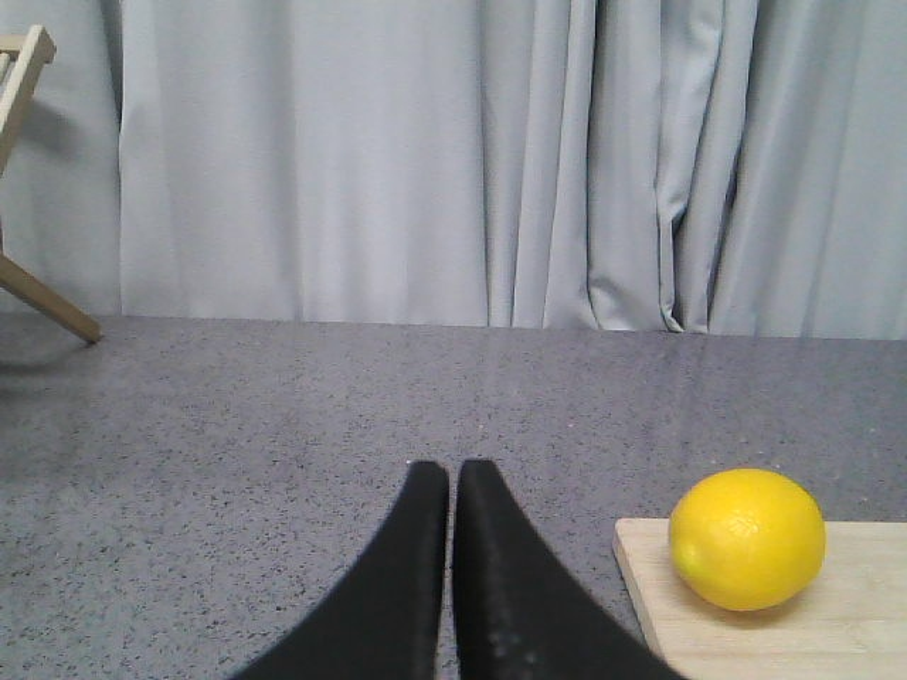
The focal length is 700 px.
> Determine if the end effector, advanced 10 inches along its pointing direction, would still be short of the lemon at (747, 527).
1) No 2) Yes
1
> Looking at this wrist-camera photo, should the end effector go up or down to be pointed right at the lemon at (747, 527)?
1) up 2) down
2
> Need the left-right offset of the lemon at (747, 527) wrt the fingertips.
1) 5.6 inches to the right 2) 5.6 inches to the left
1
